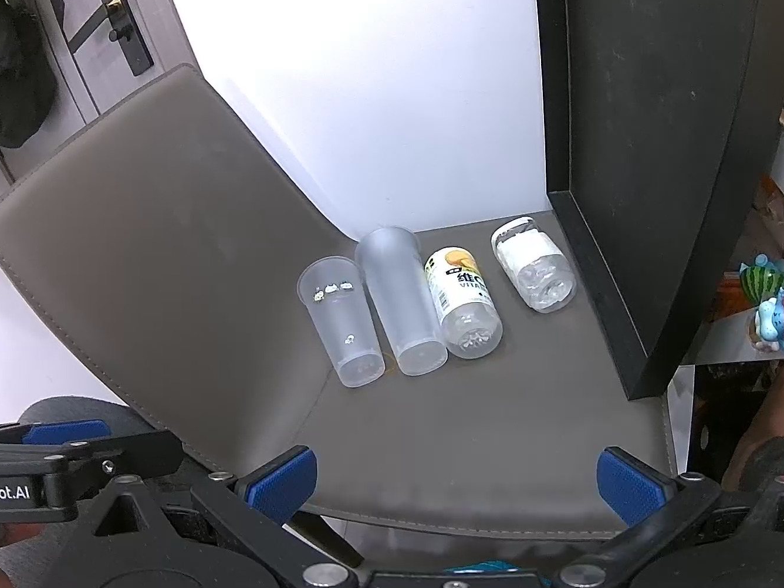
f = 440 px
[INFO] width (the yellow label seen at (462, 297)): 5.7 centimetres.
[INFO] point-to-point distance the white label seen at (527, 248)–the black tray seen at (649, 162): 16.5 centimetres.
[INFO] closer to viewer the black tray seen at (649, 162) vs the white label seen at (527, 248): The black tray.
